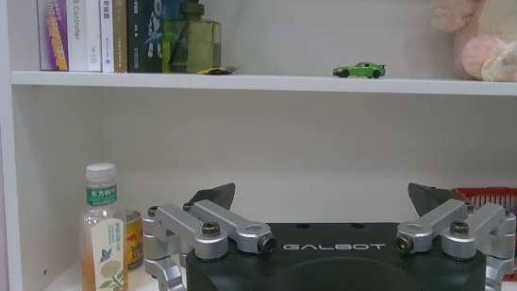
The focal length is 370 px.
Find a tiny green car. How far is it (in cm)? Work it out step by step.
Location: (358, 71)
Endpoints: (332, 70), (385, 70)
Span in the image = 385 - 332 = 53 px
Physical span ≈ 8.3 cm
Distance = focal length * physical span / span in the image = 370 * 8.3 / 53 = 57.9 cm
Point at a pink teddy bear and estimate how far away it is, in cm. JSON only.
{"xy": [499, 15], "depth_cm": 63.6}
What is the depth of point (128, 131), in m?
0.757
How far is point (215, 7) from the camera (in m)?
0.738
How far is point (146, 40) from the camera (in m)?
0.568
